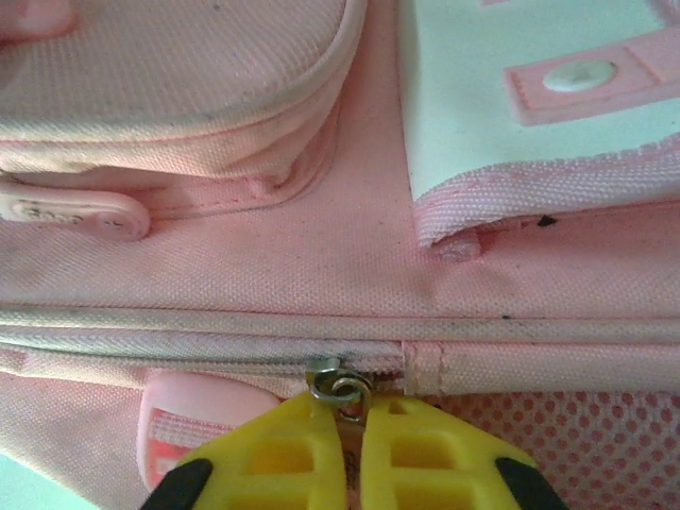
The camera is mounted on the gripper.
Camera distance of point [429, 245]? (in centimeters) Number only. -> 8.8
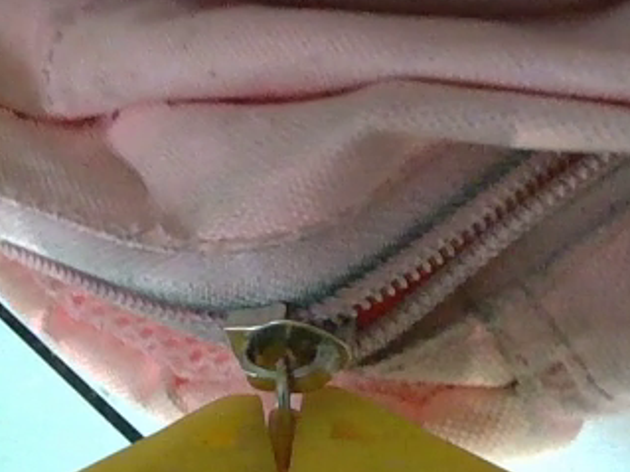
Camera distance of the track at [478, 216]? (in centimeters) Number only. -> 8.7
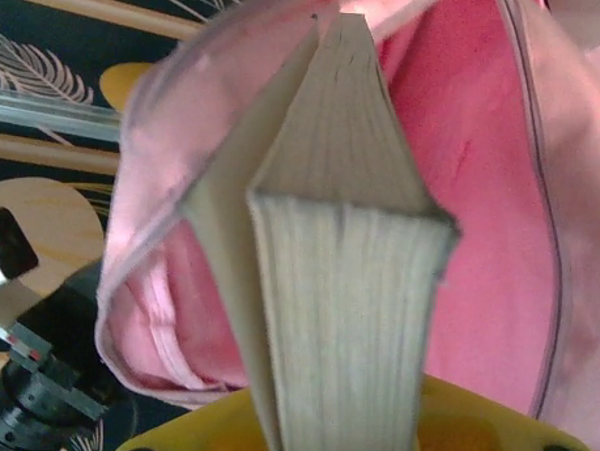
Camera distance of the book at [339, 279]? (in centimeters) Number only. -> 4.7
